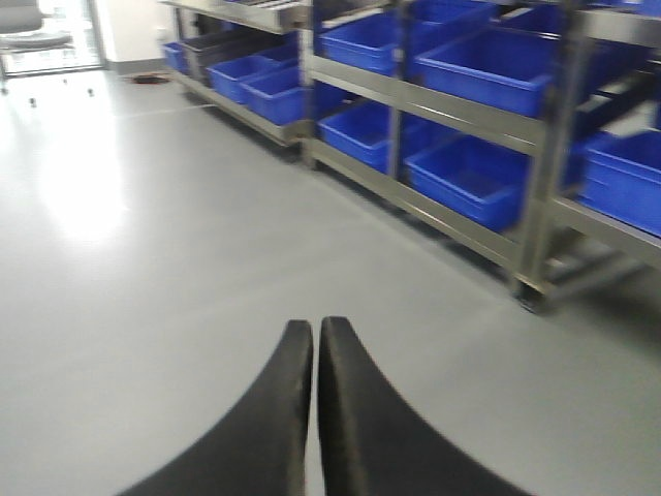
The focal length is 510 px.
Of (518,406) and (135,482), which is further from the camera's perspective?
(518,406)

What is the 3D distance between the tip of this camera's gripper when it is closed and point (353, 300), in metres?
1.581

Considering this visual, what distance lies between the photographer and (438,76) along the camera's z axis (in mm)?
1722

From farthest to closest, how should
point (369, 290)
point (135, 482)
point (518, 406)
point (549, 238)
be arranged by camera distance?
1. point (369, 290)
2. point (549, 238)
3. point (518, 406)
4. point (135, 482)

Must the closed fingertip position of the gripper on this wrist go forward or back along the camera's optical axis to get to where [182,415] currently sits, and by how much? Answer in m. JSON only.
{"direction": "forward", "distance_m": 1.165}

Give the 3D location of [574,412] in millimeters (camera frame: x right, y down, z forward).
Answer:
(635, 467, 1278)

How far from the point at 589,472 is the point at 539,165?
79.0 centimetres

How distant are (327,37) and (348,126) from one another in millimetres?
425

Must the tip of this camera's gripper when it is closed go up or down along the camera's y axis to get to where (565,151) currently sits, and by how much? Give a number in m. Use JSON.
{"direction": "up", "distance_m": 0.230}

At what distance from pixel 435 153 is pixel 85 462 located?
4.993ft

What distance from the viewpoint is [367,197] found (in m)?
2.349

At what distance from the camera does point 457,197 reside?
179.6cm

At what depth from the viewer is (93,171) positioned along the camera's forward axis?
8.742 ft

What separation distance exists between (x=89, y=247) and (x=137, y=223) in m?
0.226

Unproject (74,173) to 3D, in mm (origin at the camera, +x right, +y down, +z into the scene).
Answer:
(-1252, -266, 2640)

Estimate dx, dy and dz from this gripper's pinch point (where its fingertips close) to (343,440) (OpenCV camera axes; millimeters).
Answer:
(3, 1, -47)

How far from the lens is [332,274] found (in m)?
1.818

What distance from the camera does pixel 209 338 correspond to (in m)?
1.530

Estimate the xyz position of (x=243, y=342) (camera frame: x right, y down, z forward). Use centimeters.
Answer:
(-22.3, 34.8, 151.0)

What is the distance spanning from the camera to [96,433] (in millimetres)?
1243

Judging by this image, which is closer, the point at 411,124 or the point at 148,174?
the point at 411,124

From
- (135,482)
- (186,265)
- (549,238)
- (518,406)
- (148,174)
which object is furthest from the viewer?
(148,174)

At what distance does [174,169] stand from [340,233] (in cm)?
107.7

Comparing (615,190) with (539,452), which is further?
(615,190)

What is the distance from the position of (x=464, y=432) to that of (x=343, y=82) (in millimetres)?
1525

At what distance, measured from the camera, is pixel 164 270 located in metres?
1.848

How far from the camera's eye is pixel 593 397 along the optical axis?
4.323 ft
